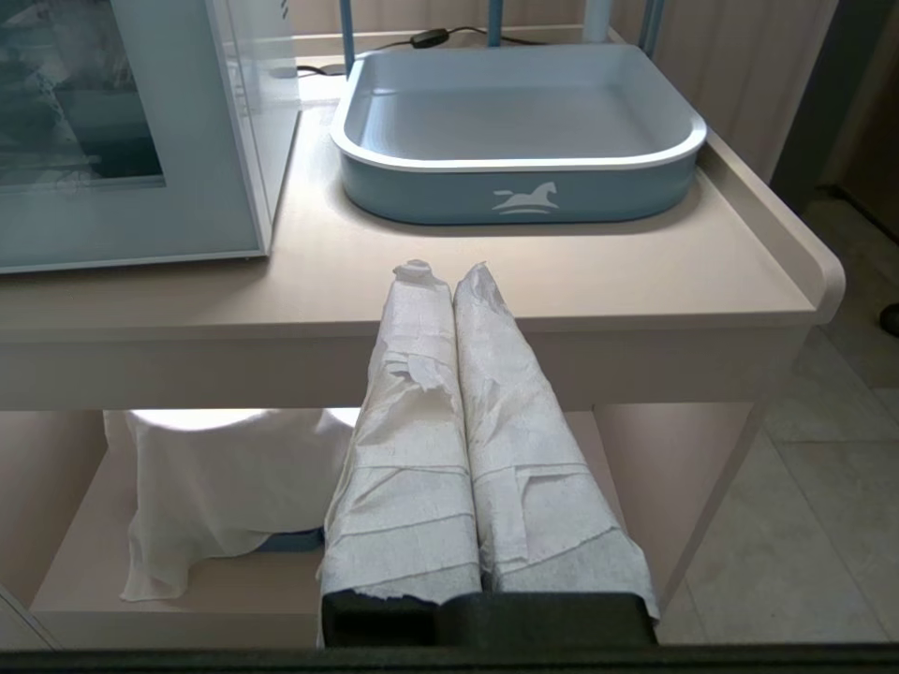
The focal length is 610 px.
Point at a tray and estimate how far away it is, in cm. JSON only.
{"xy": [518, 134], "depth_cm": 69.6}
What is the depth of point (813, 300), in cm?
44.2
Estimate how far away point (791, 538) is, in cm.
126.0
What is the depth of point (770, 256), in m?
0.488
